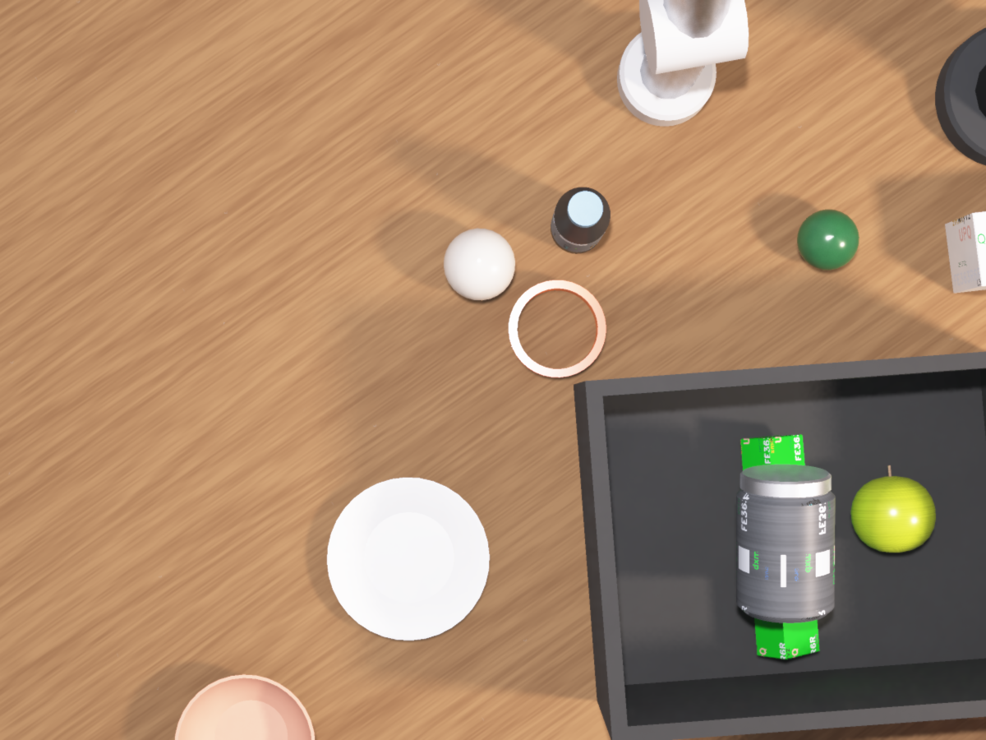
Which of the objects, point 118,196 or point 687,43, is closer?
point 687,43

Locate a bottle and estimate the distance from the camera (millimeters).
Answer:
(580, 219), 1197 millimeters

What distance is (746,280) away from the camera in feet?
4.343

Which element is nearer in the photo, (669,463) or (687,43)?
(687,43)

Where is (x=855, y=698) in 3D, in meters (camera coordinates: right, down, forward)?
(0.310, 0.280, 1.184)

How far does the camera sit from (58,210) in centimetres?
132.5

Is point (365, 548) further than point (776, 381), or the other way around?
point (365, 548)

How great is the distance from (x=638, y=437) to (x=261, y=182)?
434 millimetres

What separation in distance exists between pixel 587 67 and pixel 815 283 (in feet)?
0.983

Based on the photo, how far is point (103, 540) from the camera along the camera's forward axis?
4.320 ft

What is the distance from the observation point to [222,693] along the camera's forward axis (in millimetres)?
1295

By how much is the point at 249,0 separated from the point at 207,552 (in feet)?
1.735

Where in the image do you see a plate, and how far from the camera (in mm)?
(407, 558), 1312 mm

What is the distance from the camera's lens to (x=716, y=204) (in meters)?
1.326

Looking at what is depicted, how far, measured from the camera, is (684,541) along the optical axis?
1314 mm

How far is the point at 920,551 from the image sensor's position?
1314 mm

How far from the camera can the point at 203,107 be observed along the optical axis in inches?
52.29

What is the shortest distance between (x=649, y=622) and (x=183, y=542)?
448 millimetres

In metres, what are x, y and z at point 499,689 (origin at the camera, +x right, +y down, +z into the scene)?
(0.007, 0.302, 1.313)
